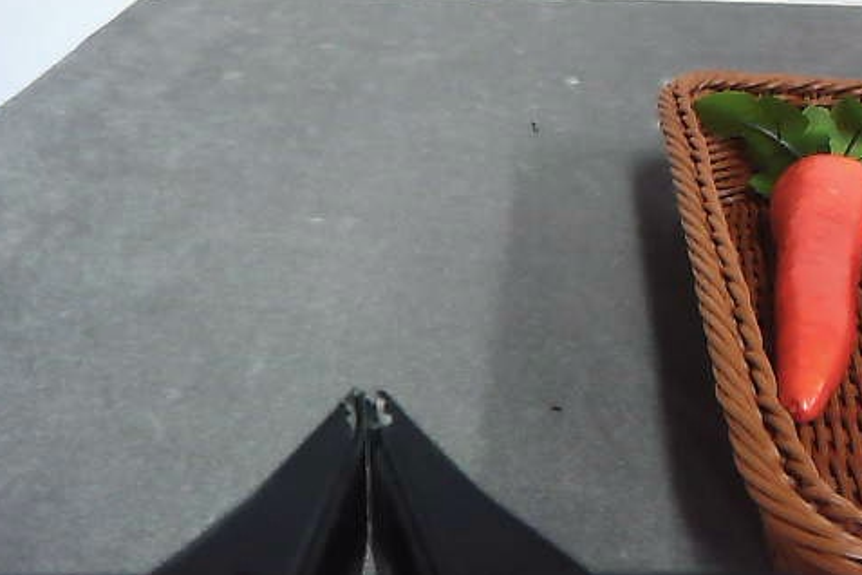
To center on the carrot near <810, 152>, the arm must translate right.
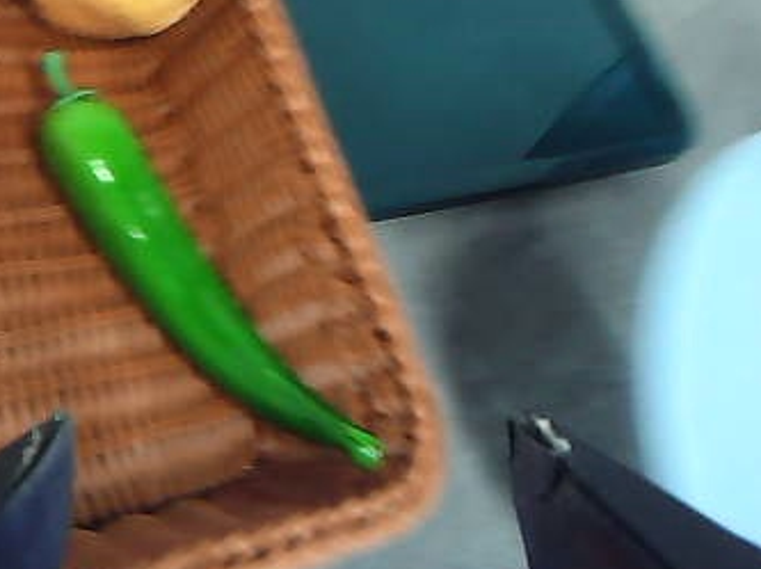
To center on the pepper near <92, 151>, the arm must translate left.
